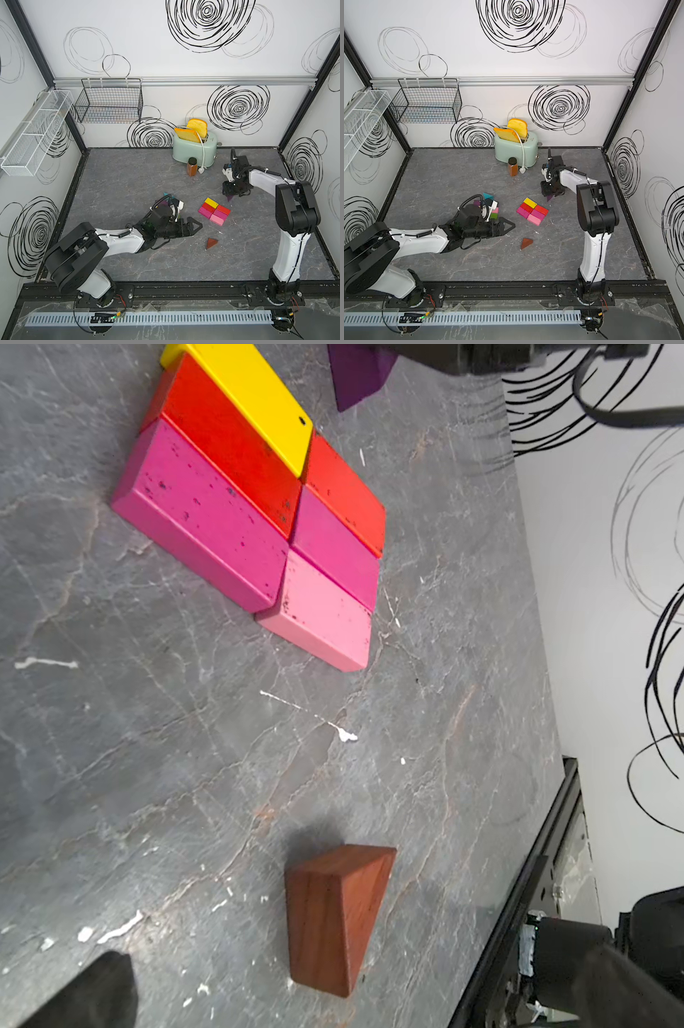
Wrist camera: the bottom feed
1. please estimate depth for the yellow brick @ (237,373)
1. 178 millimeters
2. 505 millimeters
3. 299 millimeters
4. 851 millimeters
1
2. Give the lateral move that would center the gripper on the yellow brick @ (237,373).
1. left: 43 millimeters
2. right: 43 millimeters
1
